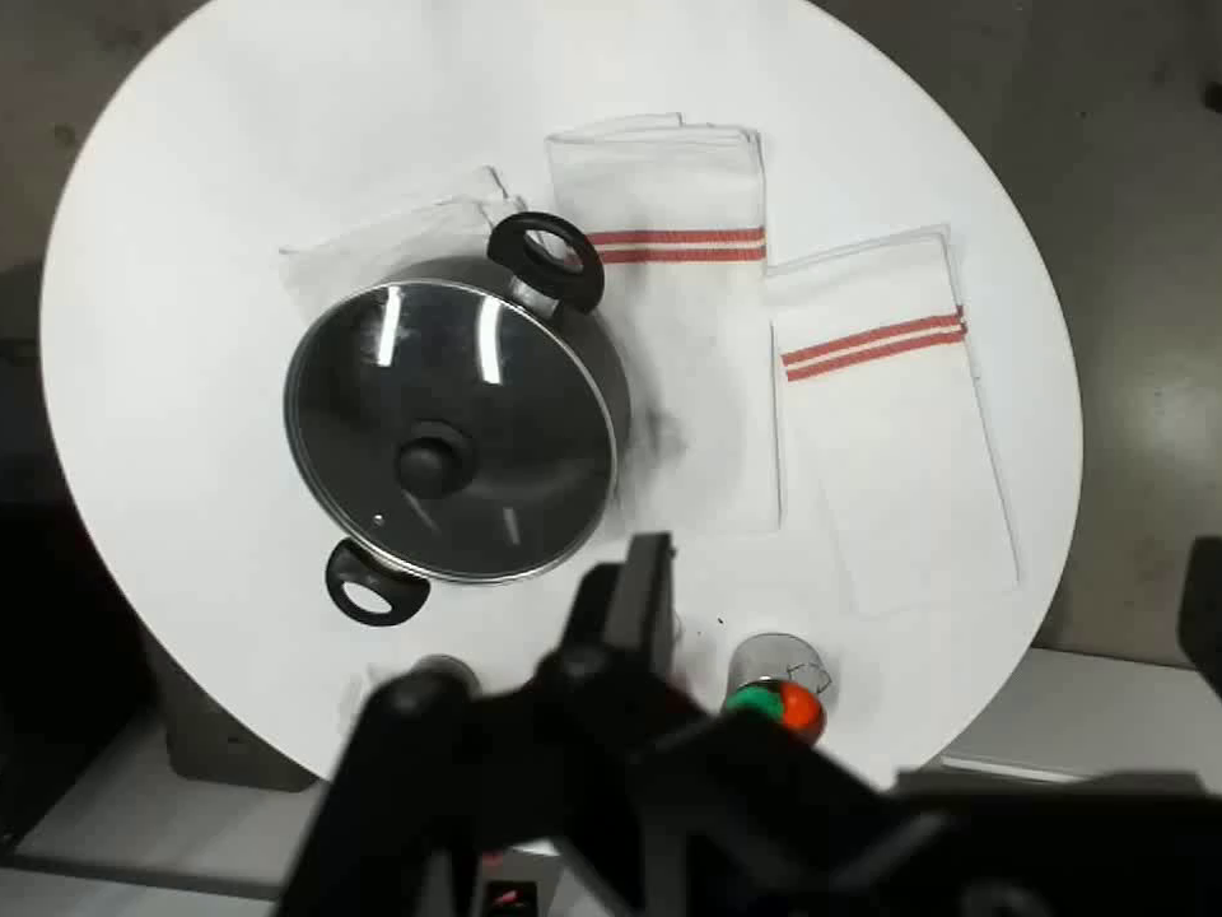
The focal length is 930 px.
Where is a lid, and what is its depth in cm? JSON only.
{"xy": [491, 394], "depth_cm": 65.3}
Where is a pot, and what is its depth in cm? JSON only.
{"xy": [602, 363], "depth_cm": 68.6}
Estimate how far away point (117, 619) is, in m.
1.56
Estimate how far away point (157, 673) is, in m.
1.49
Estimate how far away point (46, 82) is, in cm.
146.4
